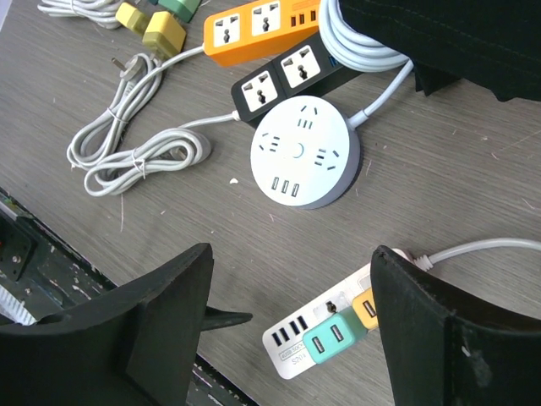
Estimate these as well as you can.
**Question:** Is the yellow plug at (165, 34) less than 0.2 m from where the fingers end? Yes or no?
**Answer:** no

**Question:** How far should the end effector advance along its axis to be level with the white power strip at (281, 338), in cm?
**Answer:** Looks like 4.2 cm.

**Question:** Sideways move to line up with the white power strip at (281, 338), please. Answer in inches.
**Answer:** Roughly 0.4 in left.

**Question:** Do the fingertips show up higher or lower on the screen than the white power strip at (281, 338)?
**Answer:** In the picture, the fingertips appear higher than the white power strip at (281, 338).

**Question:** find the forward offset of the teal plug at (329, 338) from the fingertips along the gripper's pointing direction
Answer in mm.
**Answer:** The teal plug at (329, 338): 18 mm.

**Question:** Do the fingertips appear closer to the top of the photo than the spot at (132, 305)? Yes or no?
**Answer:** Yes.

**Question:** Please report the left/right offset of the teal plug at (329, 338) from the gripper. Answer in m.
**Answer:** 0.028 m right.

